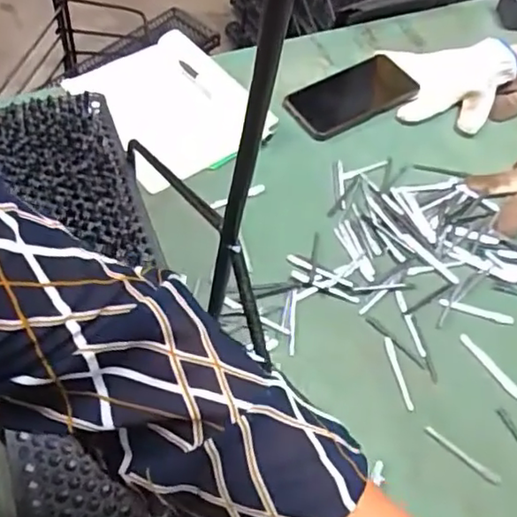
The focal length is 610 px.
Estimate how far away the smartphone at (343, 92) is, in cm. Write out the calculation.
Edges: (298, 122), (404, 71)
Actual size across the view: about 14.4 cm
Apparent size = sqrt((404 - 298)^2 + (122 - 71)^2) = 118 px
Distance from the camera = focal length * actual size / apparent size = 610 * 14.4 / 118 = 74.4 cm
